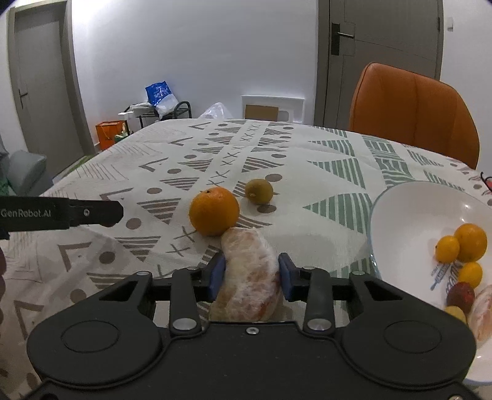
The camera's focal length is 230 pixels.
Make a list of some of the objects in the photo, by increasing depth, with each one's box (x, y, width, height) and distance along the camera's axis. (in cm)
white bowl: [368, 181, 124, 205], 17.7 cm
orange fruit: [189, 187, 51, 49], 18.1 cm
green round fruit: [245, 179, 29, 25], 21.9 cm
brown leather chair: [349, 63, 130, 106], 52.1 cm
blue plastic bag: [145, 81, 33, 37], 160.6 cm
orange box: [96, 121, 29, 29], 197.4 cm

